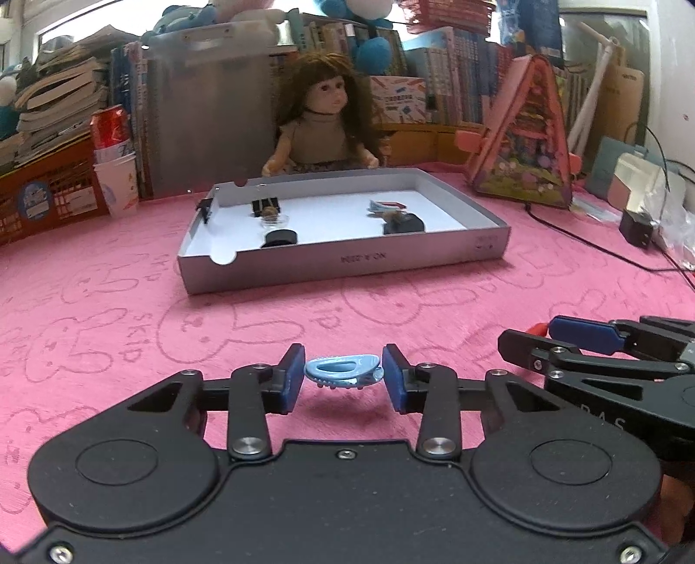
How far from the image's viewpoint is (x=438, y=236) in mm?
270

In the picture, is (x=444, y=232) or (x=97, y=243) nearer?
(x=444, y=232)

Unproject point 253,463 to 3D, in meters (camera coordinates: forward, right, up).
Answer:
(0.055, -0.019, -0.038)

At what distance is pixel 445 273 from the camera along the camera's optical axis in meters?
0.28

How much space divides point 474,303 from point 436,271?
0.05m

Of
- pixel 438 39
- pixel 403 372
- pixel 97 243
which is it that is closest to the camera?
pixel 403 372

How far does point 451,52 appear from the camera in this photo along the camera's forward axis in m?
0.54

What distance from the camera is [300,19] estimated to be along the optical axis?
47.2 centimetres

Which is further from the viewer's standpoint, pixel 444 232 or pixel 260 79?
pixel 260 79

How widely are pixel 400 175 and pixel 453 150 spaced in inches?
8.92

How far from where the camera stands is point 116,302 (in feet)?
0.78

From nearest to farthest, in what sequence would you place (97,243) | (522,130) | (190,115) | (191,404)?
(191,404), (97,243), (522,130), (190,115)

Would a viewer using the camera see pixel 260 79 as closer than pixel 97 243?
No

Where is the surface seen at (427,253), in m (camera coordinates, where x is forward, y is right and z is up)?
(0.277, 0.071, 0.018)

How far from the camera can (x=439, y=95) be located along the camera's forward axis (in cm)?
57.6

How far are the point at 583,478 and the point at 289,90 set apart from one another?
1.690 ft

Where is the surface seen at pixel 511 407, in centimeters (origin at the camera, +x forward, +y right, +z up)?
(7.1, 4.3, -3.5)

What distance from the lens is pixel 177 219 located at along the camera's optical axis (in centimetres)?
40.2

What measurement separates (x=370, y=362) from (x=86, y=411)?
17.8 centimetres

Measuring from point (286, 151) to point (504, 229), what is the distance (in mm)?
353

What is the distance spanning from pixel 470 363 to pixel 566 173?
428 mm

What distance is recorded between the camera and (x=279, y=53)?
0.47m

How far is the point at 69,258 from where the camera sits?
1.024ft
